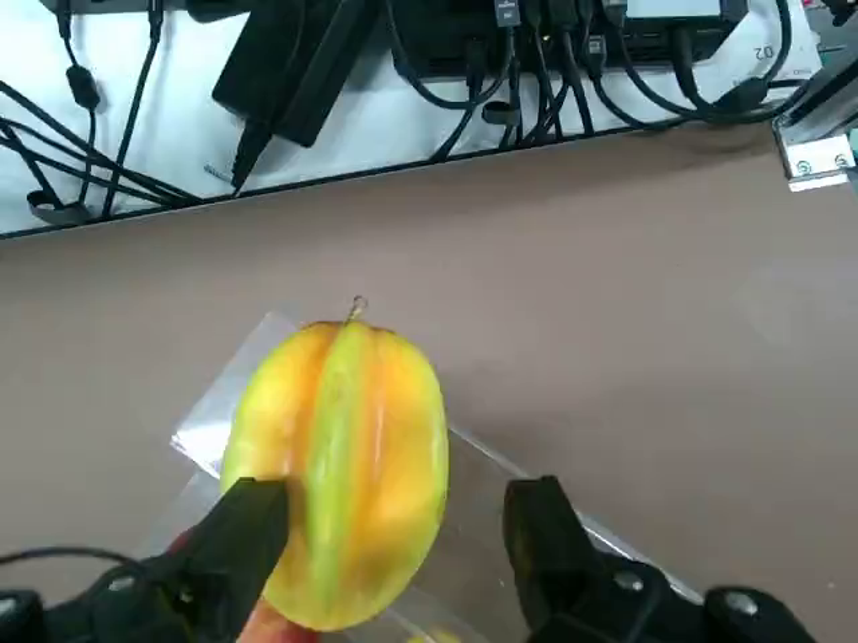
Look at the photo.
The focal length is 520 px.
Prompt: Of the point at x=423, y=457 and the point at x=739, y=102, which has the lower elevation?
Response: Of the point at x=423, y=457 and the point at x=739, y=102, the point at x=739, y=102 is lower.

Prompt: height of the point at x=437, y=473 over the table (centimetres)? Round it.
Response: The point at x=437, y=473 is 19 cm above the table.

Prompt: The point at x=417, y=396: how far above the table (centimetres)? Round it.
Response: Measured up from the table, the point at x=417, y=396 is at 20 cm.

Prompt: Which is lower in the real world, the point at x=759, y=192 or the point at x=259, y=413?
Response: Of the point at x=759, y=192 and the point at x=259, y=413, the point at x=759, y=192 is lower.

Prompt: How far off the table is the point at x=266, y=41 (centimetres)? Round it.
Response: The point at x=266, y=41 is 4 cm above the table.

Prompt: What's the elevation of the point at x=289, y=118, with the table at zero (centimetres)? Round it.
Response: Measured up from the table, the point at x=289, y=118 is at 3 cm.

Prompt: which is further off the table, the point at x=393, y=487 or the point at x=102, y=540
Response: The one that's higher is the point at x=393, y=487.

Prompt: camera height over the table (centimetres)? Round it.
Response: The camera is 37 cm above the table.

